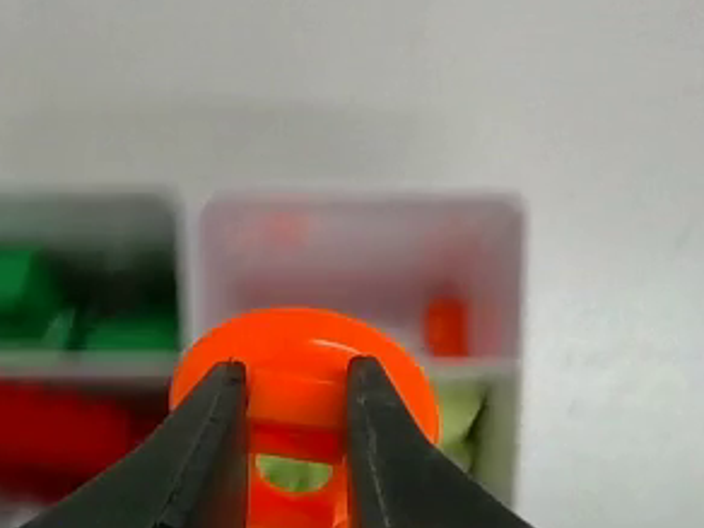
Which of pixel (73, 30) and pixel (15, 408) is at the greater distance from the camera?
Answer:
Pixel (73, 30).
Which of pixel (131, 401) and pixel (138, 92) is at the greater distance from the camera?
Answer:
Pixel (138, 92).
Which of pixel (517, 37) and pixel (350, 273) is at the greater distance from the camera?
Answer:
Pixel (517, 37).
